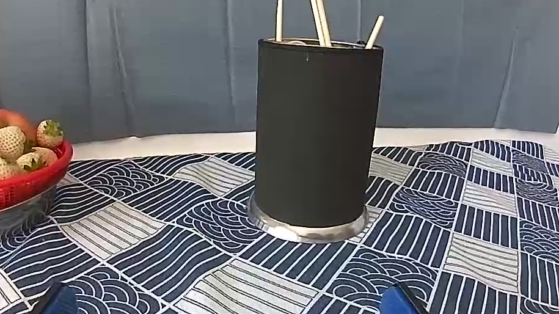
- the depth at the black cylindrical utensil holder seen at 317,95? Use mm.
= 269
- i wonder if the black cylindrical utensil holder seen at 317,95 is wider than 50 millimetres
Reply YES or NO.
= YES.
